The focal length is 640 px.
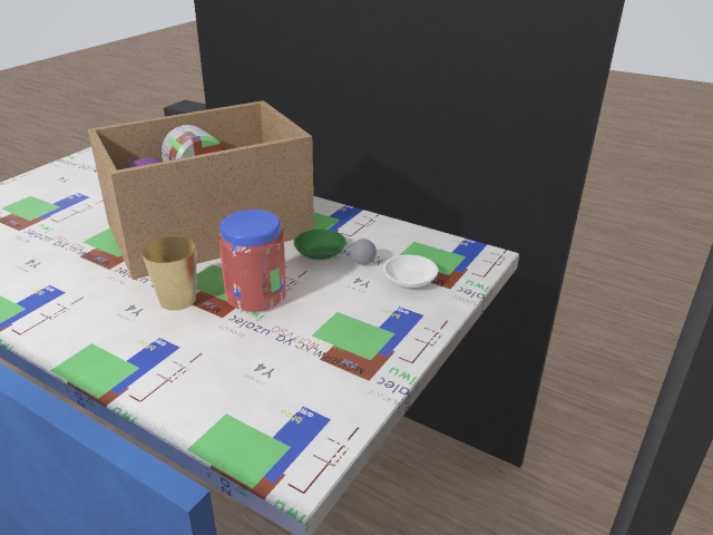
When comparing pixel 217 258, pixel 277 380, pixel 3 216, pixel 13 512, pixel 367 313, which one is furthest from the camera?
pixel 3 216

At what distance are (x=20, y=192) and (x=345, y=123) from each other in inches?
27.73

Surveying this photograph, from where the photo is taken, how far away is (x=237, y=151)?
919 mm

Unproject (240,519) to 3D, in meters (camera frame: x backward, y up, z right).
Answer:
(-1.514, -0.603, -0.278)

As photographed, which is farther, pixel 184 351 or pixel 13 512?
pixel 184 351

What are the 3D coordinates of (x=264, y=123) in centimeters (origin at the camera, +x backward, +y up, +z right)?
(-111.0, 25.2, -16.1)

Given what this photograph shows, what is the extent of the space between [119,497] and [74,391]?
0.335 meters

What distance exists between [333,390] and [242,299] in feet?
0.646

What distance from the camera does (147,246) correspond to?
85.5 cm

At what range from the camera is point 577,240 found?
269.0 centimetres

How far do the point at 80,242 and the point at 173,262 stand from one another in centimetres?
30.1

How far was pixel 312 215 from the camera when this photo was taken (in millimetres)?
1037

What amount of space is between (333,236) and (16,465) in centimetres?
58.6

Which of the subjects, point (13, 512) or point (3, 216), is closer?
point (13, 512)

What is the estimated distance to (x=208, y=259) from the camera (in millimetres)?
981

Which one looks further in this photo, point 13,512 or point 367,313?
point 367,313

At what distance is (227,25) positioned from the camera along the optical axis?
151.8 centimetres

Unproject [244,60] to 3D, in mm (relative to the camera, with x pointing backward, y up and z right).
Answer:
(-1541, 502, -272)

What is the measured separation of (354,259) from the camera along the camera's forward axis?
37.89 inches

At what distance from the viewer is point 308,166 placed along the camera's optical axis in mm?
989

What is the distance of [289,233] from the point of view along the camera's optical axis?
3.384ft

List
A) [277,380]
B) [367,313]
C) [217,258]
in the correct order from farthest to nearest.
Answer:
[217,258], [367,313], [277,380]

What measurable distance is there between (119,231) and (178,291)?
0.160m
